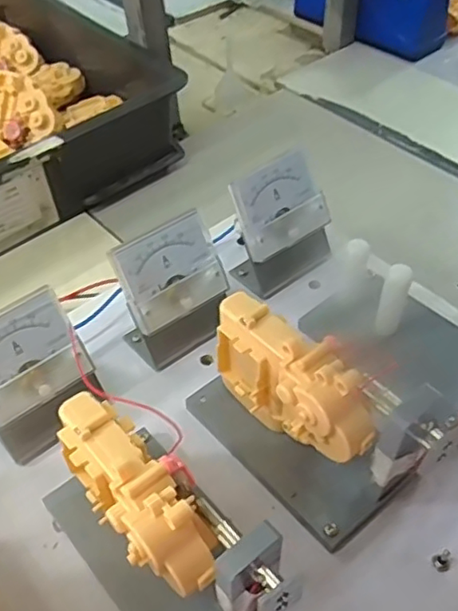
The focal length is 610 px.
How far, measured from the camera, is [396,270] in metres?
0.361

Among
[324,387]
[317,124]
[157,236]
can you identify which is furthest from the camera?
[317,124]

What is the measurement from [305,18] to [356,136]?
1.002ft

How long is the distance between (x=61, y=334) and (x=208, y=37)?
0.673 meters

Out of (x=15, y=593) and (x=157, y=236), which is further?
(x=157, y=236)

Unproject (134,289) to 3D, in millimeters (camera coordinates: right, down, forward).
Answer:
(-56, -9, 365)

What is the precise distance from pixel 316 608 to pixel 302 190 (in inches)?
10.31

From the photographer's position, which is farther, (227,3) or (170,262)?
(227,3)

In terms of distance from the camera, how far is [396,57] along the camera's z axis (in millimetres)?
807

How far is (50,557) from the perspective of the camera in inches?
12.14

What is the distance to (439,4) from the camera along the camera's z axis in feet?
2.573

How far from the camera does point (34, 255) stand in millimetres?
568

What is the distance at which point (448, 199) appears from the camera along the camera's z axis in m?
0.625

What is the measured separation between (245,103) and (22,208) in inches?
12.59

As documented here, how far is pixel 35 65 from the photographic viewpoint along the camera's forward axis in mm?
738

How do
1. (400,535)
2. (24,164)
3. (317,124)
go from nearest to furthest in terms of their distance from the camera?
1. (400,535)
2. (24,164)
3. (317,124)

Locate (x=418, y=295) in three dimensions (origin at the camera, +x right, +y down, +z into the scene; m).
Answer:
(0.132, -0.006, 0.437)

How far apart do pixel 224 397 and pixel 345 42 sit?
643 mm

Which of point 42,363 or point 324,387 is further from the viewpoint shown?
point 42,363

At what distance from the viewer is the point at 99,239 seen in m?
0.590

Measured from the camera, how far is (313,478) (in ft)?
1.078

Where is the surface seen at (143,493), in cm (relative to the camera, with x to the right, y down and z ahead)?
(-3.6, 7.8, 24.8)

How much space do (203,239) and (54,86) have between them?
0.421 m
